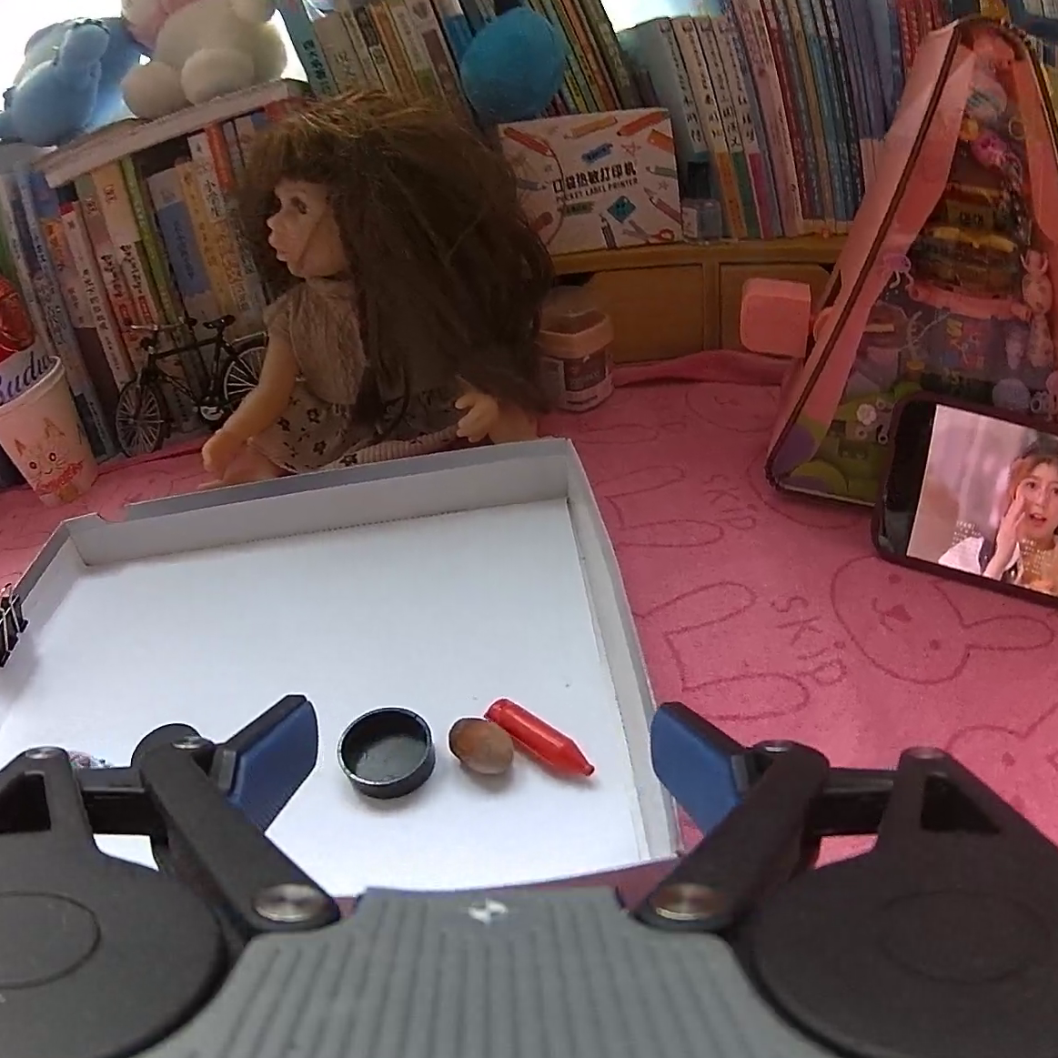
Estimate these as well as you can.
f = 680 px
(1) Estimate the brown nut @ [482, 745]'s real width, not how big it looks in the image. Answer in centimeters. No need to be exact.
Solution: about 2 centimeters
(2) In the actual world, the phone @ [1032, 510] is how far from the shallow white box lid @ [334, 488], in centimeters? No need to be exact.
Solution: about 34 centimeters
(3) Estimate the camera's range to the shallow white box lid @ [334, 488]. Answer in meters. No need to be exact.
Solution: about 0.35 meters
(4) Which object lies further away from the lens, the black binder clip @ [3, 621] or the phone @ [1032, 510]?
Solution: the black binder clip
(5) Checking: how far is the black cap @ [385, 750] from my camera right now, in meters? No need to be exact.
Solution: about 0.23 meters
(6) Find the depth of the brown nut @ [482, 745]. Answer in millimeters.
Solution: about 221 millimeters
